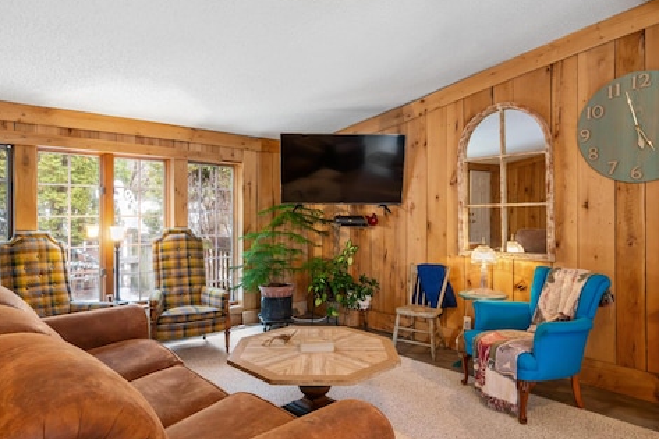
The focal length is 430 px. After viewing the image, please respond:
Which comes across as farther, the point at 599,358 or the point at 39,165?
the point at 39,165

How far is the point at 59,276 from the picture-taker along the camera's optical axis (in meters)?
3.66

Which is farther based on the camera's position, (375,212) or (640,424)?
(375,212)

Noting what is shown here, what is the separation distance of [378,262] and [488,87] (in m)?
2.22

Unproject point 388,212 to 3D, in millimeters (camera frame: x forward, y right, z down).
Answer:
(4941, 669, -84)

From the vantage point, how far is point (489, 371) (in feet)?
9.52

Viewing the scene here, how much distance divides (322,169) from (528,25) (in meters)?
2.37

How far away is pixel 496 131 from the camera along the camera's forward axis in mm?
3979

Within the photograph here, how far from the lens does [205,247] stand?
506 centimetres

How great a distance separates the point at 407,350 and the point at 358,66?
8.80ft

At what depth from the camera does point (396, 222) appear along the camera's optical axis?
4851 millimetres

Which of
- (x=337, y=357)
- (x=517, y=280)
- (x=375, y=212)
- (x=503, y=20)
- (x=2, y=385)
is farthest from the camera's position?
(x=375, y=212)

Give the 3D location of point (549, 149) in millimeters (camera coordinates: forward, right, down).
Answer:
(3620, 1846, -588)

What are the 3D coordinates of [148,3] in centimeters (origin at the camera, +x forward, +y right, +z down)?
(244, -104, -124)

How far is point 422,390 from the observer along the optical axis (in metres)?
3.21

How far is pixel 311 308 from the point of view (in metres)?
5.74

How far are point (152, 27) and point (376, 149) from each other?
2.61 m

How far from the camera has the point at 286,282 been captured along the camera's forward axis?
5514 millimetres

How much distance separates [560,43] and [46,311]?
4735 millimetres

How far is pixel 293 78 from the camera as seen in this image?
373 cm

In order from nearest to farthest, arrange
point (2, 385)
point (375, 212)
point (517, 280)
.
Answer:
point (2, 385) < point (517, 280) < point (375, 212)

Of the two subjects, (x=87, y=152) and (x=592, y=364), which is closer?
(x=592, y=364)

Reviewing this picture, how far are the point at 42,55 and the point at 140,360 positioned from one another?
2.14 metres
